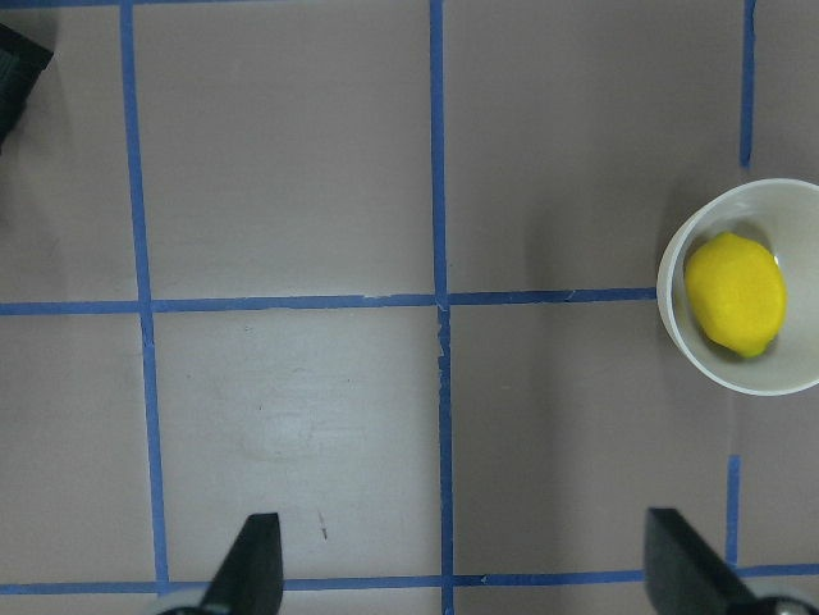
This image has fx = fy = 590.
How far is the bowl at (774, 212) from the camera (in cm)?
41.0
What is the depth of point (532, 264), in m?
0.48
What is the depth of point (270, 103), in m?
0.47
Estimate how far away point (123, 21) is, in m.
0.46
